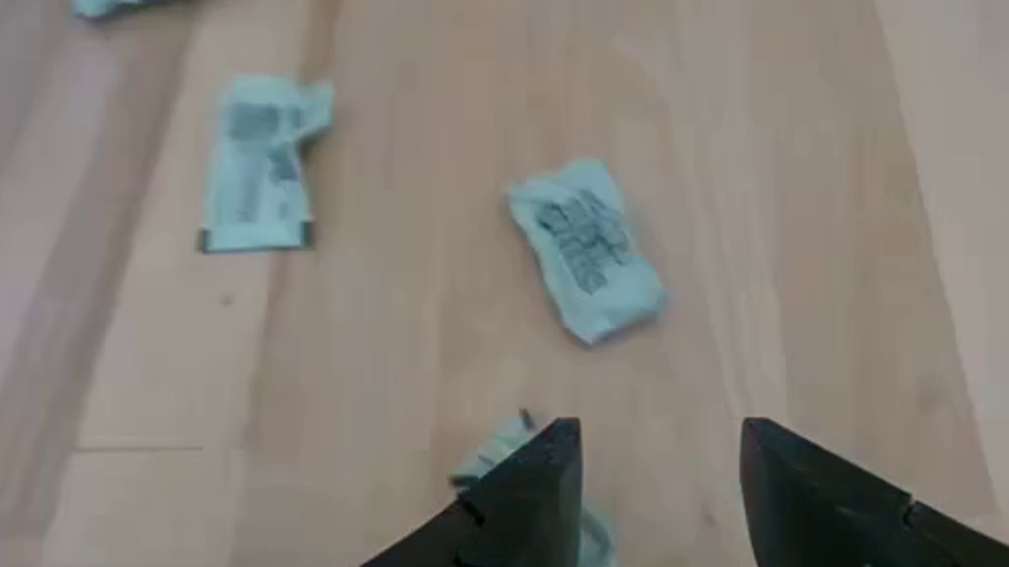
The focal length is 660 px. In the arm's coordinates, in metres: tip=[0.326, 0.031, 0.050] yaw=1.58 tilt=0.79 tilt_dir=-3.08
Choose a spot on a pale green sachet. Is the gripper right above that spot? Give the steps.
Pale green sachet: at (566, 205)
Going straight down, the gripper lands at: (648, 503)
Gap right in the image ≈ -0.022 m
Gap up in the image ≈ 0.085 m
Image right, in the arm's axes = (cos(yaw), sin(yaw)) = (cos(1.58), sin(1.58)) = (-0.009, 1.000)
Image up, in the arm's axes = (-sin(yaw), cos(yaw)) = (-1.000, -0.009)
Move = gap right × image right + gap up × image up = -0.022 × (-0.009, 1.000) + 0.085 × (-1.000, -0.009) = (-0.085, -0.023) m
Goal = tip + move = (0.326, 0.031) + (-0.085, -0.023) = (0.241, 0.008) m
Distance to move = √((-0.085)² + (-0.023)²) = 0.088 m
Lined up (within 0.02 m)? 0.088 ≥ 0.02, so no
